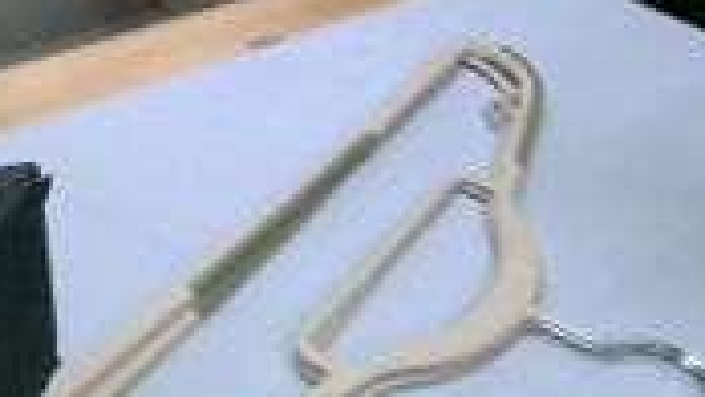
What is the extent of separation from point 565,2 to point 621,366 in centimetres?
35.7

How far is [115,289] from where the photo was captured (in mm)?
371

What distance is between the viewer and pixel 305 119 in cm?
49.0

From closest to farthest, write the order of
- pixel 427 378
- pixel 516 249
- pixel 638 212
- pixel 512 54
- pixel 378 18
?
pixel 427 378 < pixel 516 249 < pixel 638 212 < pixel 512 54 < pixel 378 18

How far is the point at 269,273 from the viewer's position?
1.273 ft

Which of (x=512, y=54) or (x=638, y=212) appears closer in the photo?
(x=638, y=212)

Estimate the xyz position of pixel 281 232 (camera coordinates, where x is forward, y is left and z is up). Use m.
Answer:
(0.410, 0.033, -0.016)

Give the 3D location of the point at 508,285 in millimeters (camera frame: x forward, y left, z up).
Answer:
(388, -67, -37)

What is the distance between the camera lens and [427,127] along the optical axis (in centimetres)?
49.4

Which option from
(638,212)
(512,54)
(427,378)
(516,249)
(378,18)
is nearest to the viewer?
(427,378)

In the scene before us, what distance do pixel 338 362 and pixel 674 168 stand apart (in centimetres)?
24.0

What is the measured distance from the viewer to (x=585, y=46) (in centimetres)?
59.3

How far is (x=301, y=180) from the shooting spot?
43.6 centimetres

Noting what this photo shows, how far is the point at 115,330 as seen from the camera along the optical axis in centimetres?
35.1

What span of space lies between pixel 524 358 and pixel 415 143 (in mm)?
157

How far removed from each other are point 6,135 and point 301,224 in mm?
167

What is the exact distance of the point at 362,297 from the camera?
0.381 m

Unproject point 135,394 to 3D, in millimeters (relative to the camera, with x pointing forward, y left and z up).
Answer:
(327, 81, -73)

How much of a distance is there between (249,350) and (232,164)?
12.7 cm

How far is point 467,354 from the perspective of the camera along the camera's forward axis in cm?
35.4

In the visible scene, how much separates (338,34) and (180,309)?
0.888 ft

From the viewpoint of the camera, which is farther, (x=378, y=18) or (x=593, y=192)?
(x=378, y=18)
